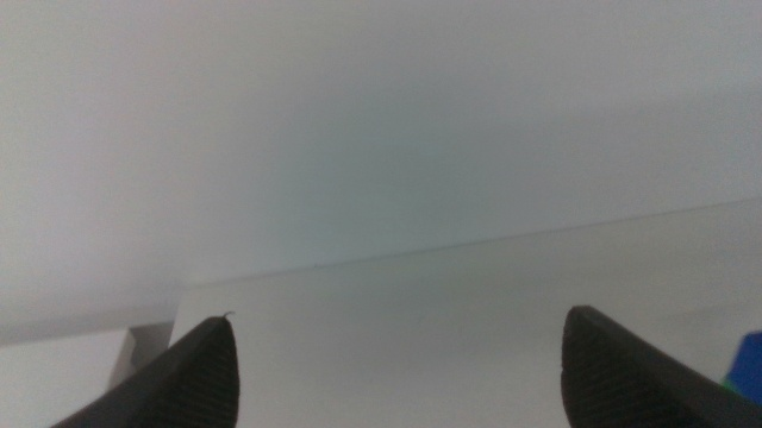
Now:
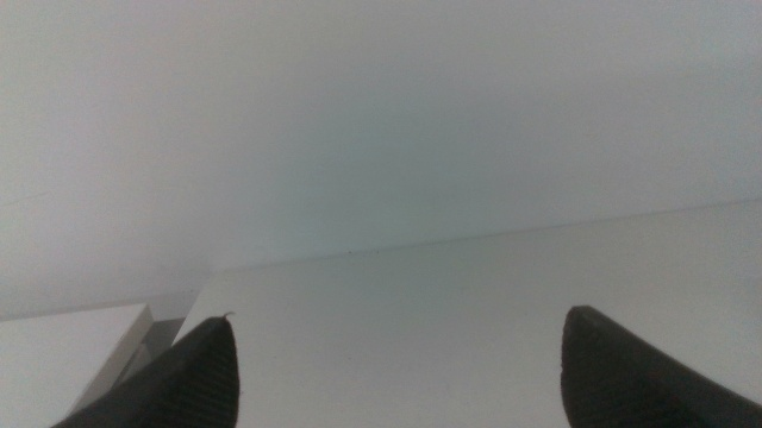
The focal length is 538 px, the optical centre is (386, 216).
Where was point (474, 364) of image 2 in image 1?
[434, 412]
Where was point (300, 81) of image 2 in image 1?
[266, 125]
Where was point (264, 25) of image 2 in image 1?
[227, 75]
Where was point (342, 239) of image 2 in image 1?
[313, 256]
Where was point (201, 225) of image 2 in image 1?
[177, 251]
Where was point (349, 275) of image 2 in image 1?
[321, 297]
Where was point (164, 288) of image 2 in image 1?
[147, 303]
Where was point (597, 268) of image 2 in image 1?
[541, 296]
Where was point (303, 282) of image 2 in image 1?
[279, 305]
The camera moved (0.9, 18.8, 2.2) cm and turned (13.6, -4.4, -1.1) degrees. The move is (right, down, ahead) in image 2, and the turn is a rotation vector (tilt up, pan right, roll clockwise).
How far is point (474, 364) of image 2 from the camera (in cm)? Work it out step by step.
In image 1: (434, 412)
Lens distortion: small
Without the rotation = (434, 412) rotated by (-13.6, 4.4, 1.1) degrees = (480, 578)
Disparity in y = 578 - 364 = 214 px
Pixels from centre = 578 - 216 = 362 px
Depth = (focal length × move down - pixels from centre × move ahead) / disparity = (538 × 18.8 - 362 × 2.2) / 214 = (10114.4 - 796.4) / 214 = 9318 / 214 = 43.5 cm
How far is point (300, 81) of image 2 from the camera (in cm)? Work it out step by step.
In image 1: (266, 125)
Lens distortion: small
Without the rotation = (266, 125) rotated by (-13.6, 4.4, 1.1) degrees = (311, 252)
Disparity in y = 252 - 81 = 171 px
Pixels from centre = 252 - 216 = 36 px
Depth = (focal length × move down - pixels from centre × move ahead) / disparity = (538 × 18.8 - 36 × 2.2) / 171 = (10114.4 - 79.2) / 171 = 10035.2 / 171 = 58.7 cm
